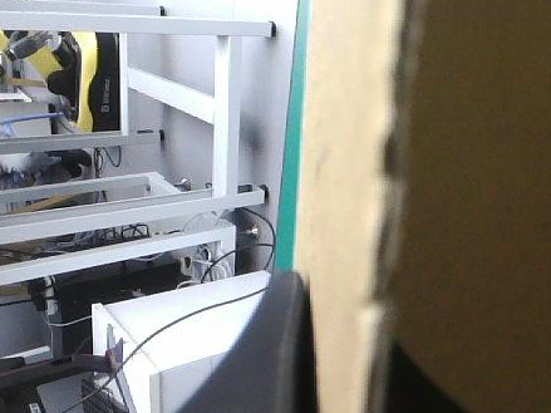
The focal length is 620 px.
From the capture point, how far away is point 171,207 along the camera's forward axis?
7.675ft

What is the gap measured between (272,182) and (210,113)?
1.388ft

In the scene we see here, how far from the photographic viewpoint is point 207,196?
7.936 feet

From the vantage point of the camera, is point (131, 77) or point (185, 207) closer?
point (185, 207)

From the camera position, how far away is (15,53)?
11.198ft

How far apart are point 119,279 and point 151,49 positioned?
1378 millimetres

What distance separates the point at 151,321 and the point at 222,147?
748 mm

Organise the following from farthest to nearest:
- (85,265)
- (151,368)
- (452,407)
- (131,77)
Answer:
(131,77)
(85,265)
(151,368)
(452,407)

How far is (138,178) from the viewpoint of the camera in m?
3.097

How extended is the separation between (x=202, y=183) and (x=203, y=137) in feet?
0.714

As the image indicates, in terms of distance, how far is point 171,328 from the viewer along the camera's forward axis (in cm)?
182.8

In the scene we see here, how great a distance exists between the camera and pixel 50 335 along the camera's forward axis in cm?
237.4

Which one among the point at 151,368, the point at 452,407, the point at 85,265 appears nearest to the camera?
the point at 452,407

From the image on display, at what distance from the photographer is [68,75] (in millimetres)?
3580

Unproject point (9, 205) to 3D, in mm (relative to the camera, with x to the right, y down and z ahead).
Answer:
(-1194, -12, 2900)

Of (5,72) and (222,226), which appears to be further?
(5,72)

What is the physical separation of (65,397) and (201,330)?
42.1 cm

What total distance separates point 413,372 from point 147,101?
11.129 feet

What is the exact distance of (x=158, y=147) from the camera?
328.7 cm

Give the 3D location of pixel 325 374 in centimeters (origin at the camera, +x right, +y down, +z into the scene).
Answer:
(0.8, 2.5, 9.7)

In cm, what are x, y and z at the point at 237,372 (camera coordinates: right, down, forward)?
(-0.5, 2.1, 8.4)

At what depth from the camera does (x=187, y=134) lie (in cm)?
295.1

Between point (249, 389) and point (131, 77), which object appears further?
point (131, 77)
